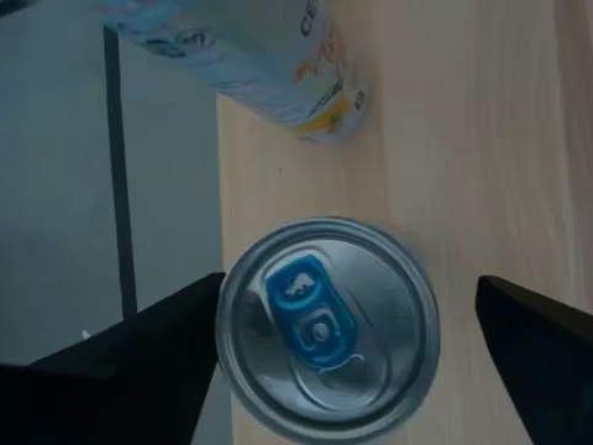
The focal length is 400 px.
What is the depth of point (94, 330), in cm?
156.0
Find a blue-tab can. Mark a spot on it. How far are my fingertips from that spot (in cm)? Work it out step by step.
Where the fingertips would meet: at (364, 296), depth ≈ 11.0 cm
Blue-tab can: at (329, 328), depth ≈ 9.1 cm
Ahead = object depth − fingertip depth = 9.1 − 11.0 = -1.9 cm
Right of the fingertips ≈ -1.0 cm
Down from the fingertips ≈ 0.4 cm
Straight-line distance = √(ahead² + right² + down²) = √((-1.9)² + (-1.0)² + 0.4²) = 2.2 cm
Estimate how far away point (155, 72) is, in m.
1.51
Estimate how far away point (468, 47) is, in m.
0.21
